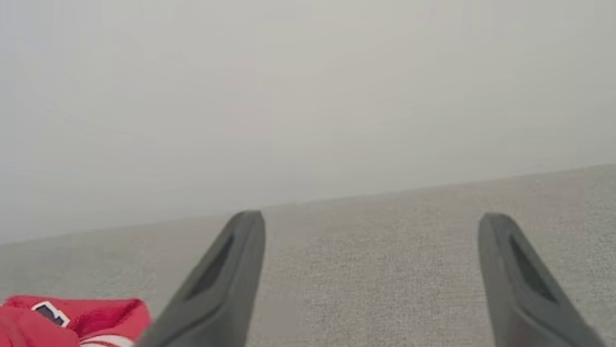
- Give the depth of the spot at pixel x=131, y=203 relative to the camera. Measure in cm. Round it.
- 73 cm
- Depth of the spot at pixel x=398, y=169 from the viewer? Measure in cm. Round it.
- 65 cm
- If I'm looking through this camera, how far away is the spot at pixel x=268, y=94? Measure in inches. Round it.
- 25 in
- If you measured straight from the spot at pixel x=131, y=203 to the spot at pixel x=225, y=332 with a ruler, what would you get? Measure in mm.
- 674 mm
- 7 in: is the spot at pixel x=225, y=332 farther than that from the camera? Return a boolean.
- False
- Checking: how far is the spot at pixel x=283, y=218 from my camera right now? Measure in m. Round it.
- 0.46 m
